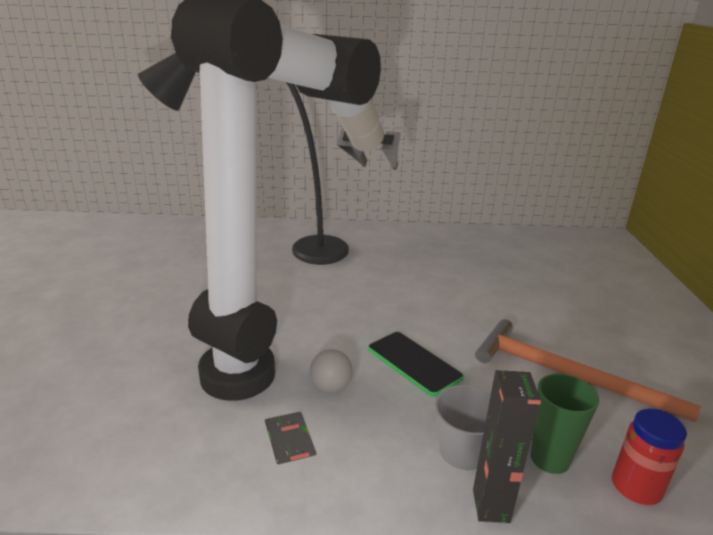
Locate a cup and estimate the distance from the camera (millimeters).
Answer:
[463, 416], 753 millimeters

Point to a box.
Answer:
(505, 445)

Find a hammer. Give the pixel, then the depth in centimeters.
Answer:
(582, 372), 86.3 centimeters

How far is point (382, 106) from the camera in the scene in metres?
1.285

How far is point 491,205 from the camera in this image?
4.594ft

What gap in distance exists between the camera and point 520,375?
58.5cm

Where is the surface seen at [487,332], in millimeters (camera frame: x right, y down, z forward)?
(236, 117, 988)

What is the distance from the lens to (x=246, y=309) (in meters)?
0.766

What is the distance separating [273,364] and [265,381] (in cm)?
3.0

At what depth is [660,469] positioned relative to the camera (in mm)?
634

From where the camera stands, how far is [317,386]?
0.812 m

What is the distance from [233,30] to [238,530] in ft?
1.828

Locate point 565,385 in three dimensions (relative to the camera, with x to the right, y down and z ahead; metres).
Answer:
(0.271, 0.153, 0.710)

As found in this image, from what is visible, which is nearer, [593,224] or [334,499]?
[334,499]

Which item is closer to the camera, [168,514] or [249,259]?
[168,514]

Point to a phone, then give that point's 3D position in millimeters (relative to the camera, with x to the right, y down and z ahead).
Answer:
(415, 363), at (96, 156, 889)

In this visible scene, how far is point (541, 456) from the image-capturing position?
2.312 feet

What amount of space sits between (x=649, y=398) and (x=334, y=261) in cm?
65.2

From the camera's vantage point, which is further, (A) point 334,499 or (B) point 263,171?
(B) point 263,171

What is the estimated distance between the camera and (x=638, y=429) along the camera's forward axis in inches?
25.16

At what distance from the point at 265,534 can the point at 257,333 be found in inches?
10.59
